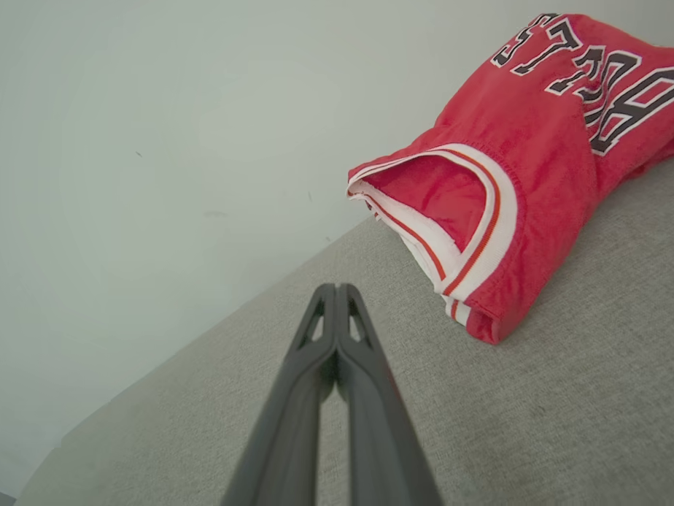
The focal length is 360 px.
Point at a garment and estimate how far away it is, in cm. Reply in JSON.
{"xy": [586, 103], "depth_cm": 22.1}
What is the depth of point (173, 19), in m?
0.530
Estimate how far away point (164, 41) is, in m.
0.544
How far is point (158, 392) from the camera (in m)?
0.470
